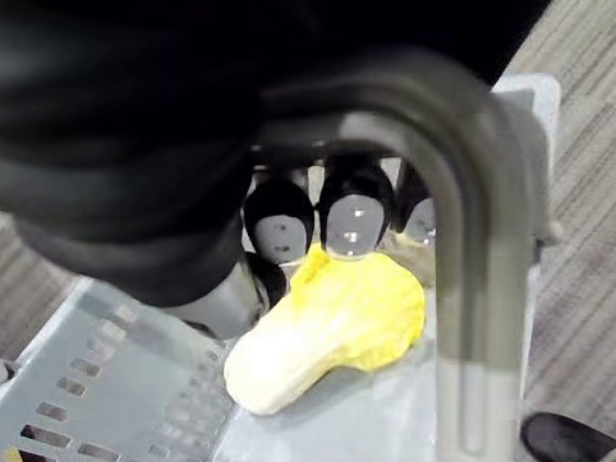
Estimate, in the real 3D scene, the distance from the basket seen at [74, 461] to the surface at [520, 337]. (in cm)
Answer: 25.5 cm
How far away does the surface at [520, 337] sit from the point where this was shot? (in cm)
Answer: 6.6 cm
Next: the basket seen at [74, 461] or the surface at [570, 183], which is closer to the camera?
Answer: The basket seen at [74, 461]
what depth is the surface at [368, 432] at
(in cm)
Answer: 27.3 cm
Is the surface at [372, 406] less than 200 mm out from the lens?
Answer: No
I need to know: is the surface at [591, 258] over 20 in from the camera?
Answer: Yes
